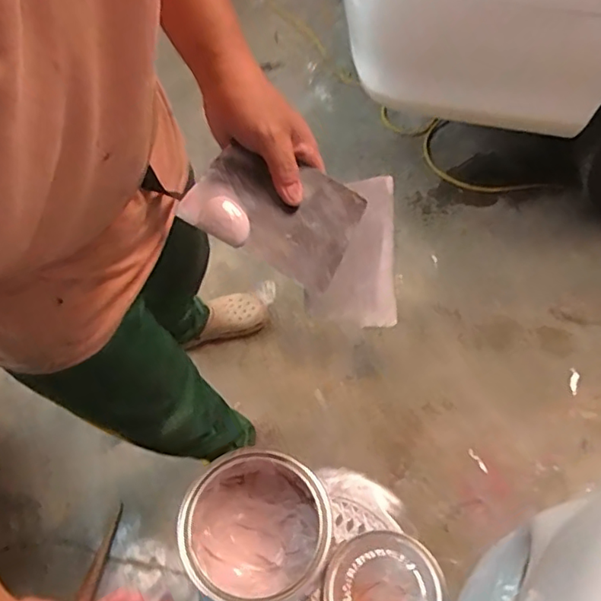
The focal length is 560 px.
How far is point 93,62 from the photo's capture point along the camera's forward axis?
1.084 ft

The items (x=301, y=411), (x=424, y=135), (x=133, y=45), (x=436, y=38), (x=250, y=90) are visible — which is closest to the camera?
(x=133, y=45)

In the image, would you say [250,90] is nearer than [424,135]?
Yes

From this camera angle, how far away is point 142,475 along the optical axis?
132.2cm

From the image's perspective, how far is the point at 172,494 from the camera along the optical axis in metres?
1.290

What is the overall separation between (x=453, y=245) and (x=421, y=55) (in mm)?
620

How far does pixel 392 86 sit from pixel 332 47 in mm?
1106

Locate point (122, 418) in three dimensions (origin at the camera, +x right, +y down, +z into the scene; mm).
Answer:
(-249, 164, 777)

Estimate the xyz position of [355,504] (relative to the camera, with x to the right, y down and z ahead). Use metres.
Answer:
(0.081, 0.299, 0.815)

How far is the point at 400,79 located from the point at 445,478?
0.903 metres

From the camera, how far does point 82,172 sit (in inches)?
15.17

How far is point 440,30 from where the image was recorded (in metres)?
1.114

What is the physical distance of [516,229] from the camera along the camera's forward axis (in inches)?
65.77

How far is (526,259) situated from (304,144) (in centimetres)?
129.4

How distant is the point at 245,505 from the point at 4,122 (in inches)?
22.04

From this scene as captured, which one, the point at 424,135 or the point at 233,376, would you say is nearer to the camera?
the point at 233,376

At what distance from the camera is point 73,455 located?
4.459ft

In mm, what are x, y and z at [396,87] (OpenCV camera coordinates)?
(214, -473, 1238)

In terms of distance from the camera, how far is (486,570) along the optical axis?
0.638 metres

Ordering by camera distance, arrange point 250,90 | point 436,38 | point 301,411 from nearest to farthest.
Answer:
point 250,90 < point 436,38 < point 301,411

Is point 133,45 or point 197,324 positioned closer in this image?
point 133,45

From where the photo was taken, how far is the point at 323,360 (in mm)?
1445

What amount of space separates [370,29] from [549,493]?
109.5cm
